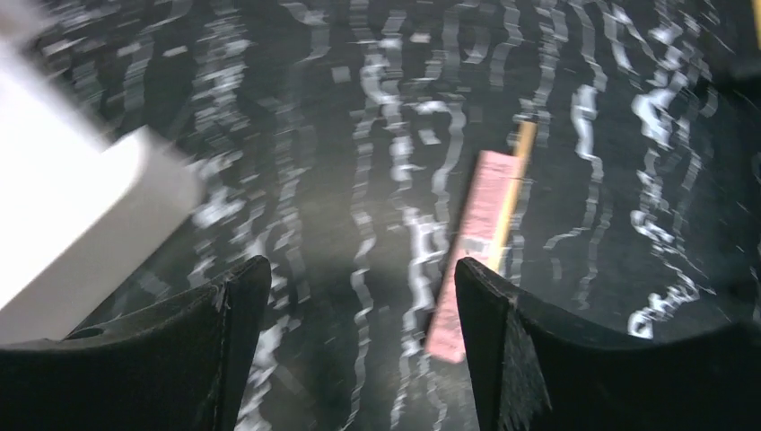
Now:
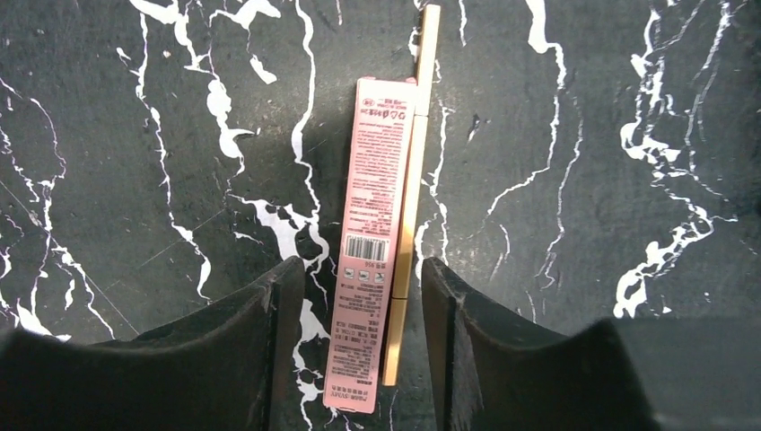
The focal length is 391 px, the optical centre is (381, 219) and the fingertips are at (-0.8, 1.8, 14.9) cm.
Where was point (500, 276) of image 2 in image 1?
[550, 293]
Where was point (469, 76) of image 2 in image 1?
[545, 164]
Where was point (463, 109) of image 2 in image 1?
[540, 182]
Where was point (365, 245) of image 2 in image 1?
[475, 243]
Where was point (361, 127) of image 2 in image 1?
[480, 175]
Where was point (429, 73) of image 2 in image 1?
[524, 156]
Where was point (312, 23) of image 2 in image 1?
[465, 119]
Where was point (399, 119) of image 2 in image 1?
[504, 175]
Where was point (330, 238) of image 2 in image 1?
[449, 241]
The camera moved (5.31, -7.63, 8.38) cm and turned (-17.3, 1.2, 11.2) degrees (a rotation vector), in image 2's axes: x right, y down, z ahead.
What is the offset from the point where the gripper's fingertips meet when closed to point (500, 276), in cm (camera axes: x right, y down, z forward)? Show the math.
Same point in image 1: (550, 293)
Lens distortion: small
Corrected for the turn = (550, 293) rotated by (17.3, -1.2, -11.2) degrees = (540, 141)
Disparity in y = 141 − 276 = -135 px
Pixels from centre = 141 − 219 = -78 px
Depth = (focal length × move down − pixels from centre × move ahead) / disparity = (391 × (-7.63) − (-78) × 8.38) / (-135) = (-2983.33 − (-653.64)) / (-135) = -2329.69 / (-135) = 17.3 cm
Right of the camera = (x − centre x) × depth / focal length = (500 − 381) × 17.3 / 391 = 5.3 cm
Down from the camera = (y − centre y) × depth / focal length = (276 − 219) × 17.3 / 391 = 2.5 cm
From the fingertips = (right, down, depth) − fingertips = (5.3, 2.5, 17.3) − (-0.8, 1.8, 14.9) = (6.1, 0.7, 2.4) cm
Would closing now pinch that exact spot? no
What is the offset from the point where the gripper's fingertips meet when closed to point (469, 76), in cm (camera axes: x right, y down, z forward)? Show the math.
Same point in image 1: (545, 164)
Lens distortion: small
Corrected for the turn = (545, 164) rotated by (17.3, -1.2, -11.2) degrees = (525, 1)
Disparity in y = 1 − 76 = -75 px
Pixels from centre = 1 − 219 = -218 px
Depth = (focal length × move down − pixels from centre × move ahead) / disparity = (391 × (-7.63) − (-218) × 8.38) / (-75) = (-2983.33 − (-1826.84)) / (-75) = -1156.49 / (-75) = 15.4 cm
Right of the camera = (x − centre x) × depth / focal length = (469 − 381) × 15.4 / 391 = 3.5 cm
Down from the camera = (y − centre y) × depth / focal length = (76 − 219) × 15.4 / 391 = -5.6 cm
From the fingertips = (right, down, depth) − fingertips = (3.5, -5.6, 15.4) − (-0.8, 1.8, 14.9) = (4.3, -7.4, 0.5) cm
Would closing now pinch that exact spot? no
